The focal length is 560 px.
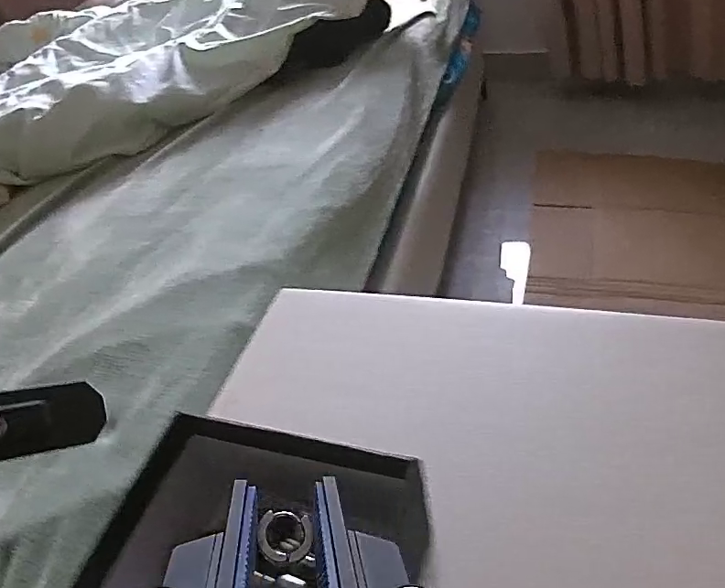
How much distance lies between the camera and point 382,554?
0.09 m

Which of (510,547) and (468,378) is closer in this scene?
(510,547)

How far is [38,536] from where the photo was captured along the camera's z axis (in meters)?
0.24

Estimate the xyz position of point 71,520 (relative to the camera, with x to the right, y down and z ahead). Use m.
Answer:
(-0.150, 0.118, 0.249)

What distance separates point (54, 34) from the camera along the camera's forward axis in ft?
3.83

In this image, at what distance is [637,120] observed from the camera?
4.395 ft

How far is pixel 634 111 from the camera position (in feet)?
4.54

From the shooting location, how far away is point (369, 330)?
319 mm

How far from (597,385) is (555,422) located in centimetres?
3.1

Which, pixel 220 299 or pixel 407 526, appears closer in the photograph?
pixel 407 526

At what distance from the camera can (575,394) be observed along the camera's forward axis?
0.841ft

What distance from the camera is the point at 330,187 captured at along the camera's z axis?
48.4 cm

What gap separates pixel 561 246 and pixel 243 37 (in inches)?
27.06

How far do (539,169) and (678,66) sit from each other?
64.8cm

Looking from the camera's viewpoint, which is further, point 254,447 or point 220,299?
point 220,299

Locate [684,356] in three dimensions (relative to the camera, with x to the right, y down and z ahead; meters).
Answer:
(0.168, 0.027, 0.256)

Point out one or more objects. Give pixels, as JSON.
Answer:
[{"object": "small silver ring", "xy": [286, 532]}]
